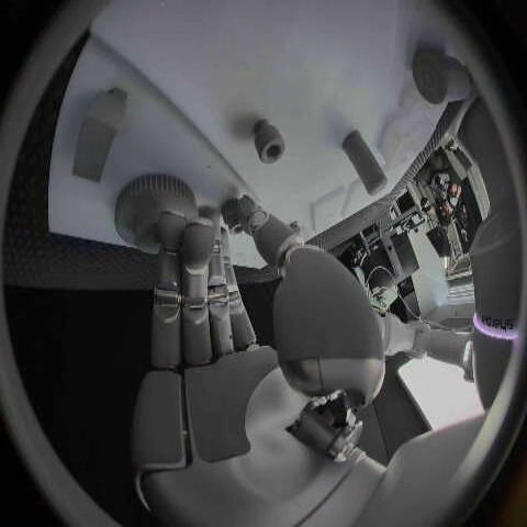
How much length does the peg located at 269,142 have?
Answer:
~1.8 cm.
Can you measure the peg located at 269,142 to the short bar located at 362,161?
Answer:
~7.3 cm.
